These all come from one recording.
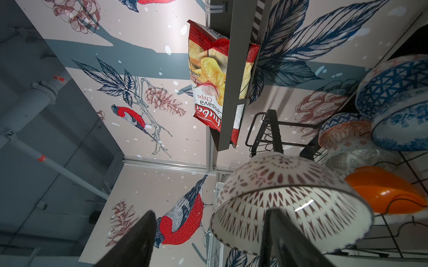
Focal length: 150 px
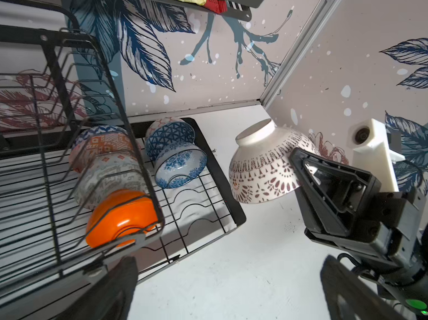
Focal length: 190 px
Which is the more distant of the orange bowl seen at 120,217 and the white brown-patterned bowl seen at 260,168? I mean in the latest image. orange bowl
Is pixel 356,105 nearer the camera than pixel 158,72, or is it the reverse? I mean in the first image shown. pixel 356,105
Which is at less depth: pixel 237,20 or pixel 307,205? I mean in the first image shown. pixel 307,205
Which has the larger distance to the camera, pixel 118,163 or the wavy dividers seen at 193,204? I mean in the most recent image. wavy dividers seen at 193,204
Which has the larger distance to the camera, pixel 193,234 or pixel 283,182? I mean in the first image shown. pixel 193,234
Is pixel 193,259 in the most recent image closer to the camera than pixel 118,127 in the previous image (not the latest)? yes
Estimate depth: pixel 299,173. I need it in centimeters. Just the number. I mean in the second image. 17.3
